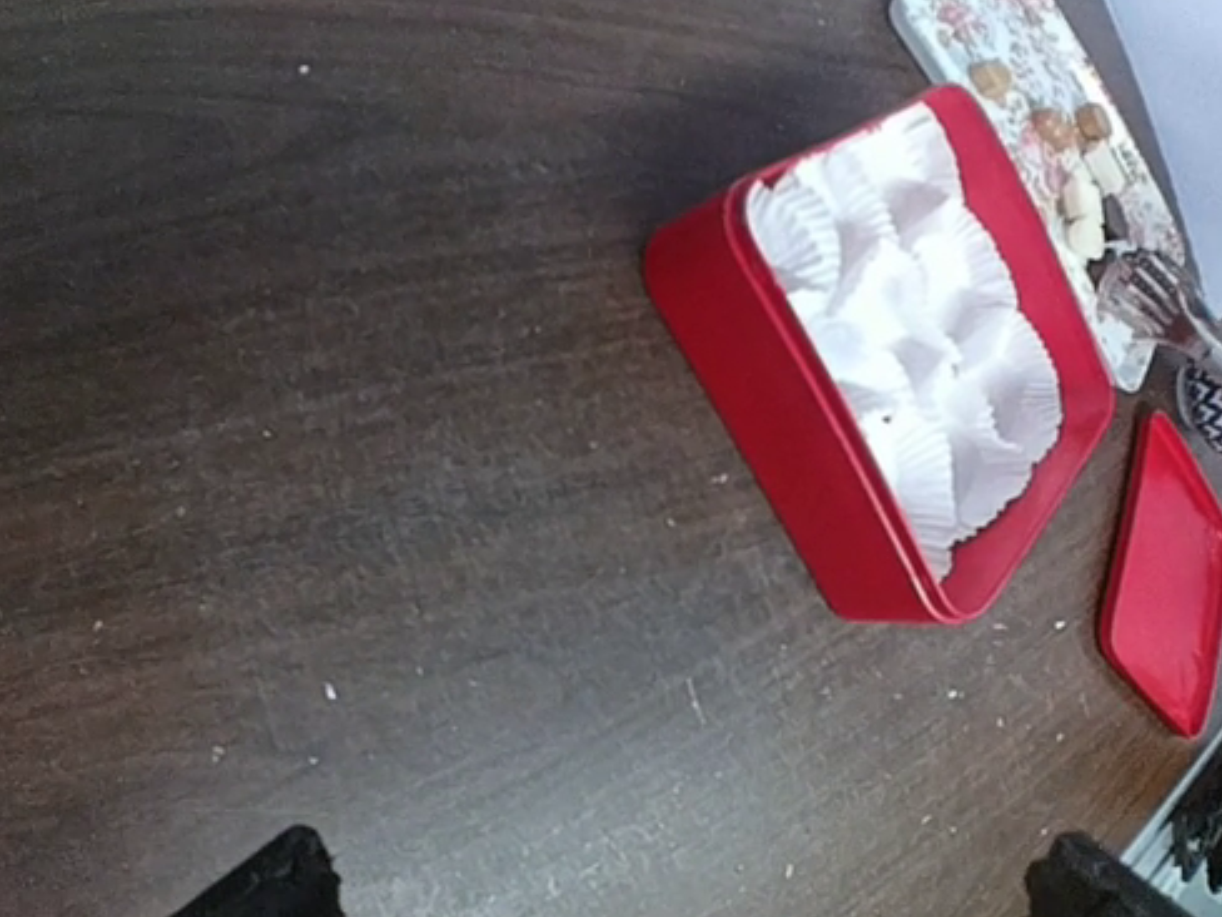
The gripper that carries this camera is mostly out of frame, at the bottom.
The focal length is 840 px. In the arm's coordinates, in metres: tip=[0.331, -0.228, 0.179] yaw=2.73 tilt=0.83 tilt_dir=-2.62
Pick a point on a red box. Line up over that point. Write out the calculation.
Red box: at (719, 301)
Going straight down, the gripper lands at: (372, 728)
Offset right in the picture ≈ 0.101 m
Offset up in the picture ≈ 0.142 m
Picture right, in the arm's axes = (cos(yaw), sin(yaw)) = (cos(2.73), sin(2.73)) = (-0.916, 0.400)
Picture up, in the arm's axes = (-sin(yaw), cos(yaw)) = (-0.400, -0.916)
Move = offset right * picture right + offset up * picture up = 0.101 * (-0.916, 0.400) + 0.142 * (-0.400, -0.916) = (-0.149, -0.090) m
Target = tip + move = (0.331, -0.228) + (-0.149, -0.090) = (0.182, -0.318) m
Length of the move = sqrt((-0.149)^2 + (-0.090)^2) = 0.174 m
Already lined up (within 0.02 m)? 0.174 >= 0.02, so no
